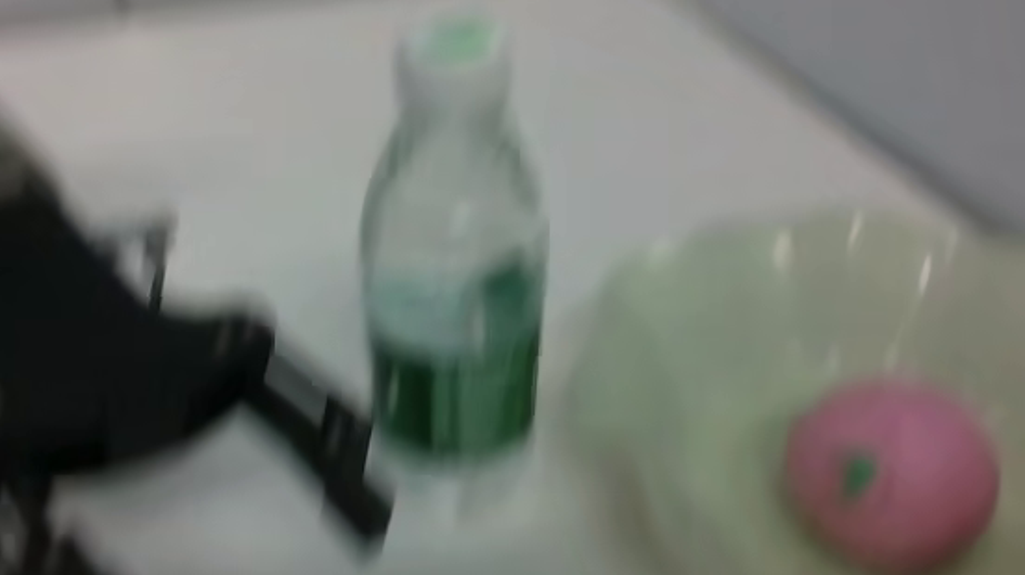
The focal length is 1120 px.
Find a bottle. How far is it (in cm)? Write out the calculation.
Pixel: (454, 336)
Endpoints: (454, 19), (454, 459)
Span in pixels = 459 − 19 = 440 px
Actual span ≈ 14.1 cm
Depth = focal length × actual span / span in pixels = 1120 × 14.1 / 440 = 35.9 cm
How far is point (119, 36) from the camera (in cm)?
71.5
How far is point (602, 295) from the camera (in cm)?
41.0
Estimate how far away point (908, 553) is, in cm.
35.8
